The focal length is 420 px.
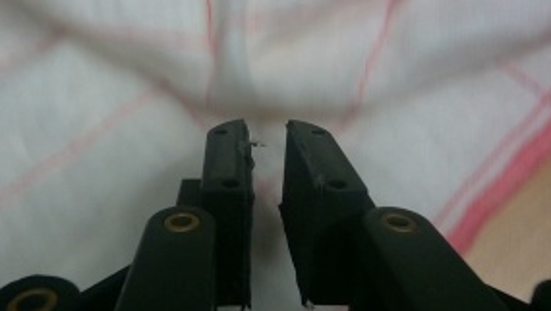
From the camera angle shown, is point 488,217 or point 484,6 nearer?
point 488,217

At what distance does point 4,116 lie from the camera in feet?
0.400

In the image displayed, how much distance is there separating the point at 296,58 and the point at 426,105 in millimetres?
49

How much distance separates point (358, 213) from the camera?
0.244 feet

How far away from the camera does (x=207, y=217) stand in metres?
0.069

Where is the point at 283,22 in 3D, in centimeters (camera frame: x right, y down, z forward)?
(0.2, -3.9, 12.2)

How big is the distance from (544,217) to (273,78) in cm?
8.8

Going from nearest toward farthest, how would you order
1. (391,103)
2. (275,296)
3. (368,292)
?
(368,292), (275,296), (391,103)

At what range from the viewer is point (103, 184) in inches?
4.62

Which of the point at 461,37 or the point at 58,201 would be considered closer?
the point at 58,201

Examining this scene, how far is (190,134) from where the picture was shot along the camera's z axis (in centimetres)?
12.6

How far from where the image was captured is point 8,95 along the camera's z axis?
0.410 ft

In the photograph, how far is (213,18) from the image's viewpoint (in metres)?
0.123

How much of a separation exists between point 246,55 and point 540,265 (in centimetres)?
9.9

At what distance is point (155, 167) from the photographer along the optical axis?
0.398 feet

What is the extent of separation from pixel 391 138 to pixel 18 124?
114 mm

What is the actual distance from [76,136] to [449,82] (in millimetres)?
122

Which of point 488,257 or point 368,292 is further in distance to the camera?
point 488,257

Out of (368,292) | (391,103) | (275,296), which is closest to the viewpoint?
(368,292)

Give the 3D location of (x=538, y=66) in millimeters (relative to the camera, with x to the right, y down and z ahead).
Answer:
(89, -31, 154)

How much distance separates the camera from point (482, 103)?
145 millimetres

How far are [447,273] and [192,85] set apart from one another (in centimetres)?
8.8

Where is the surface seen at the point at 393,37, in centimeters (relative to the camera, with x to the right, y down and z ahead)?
(3.6, -3.6, 13.3)
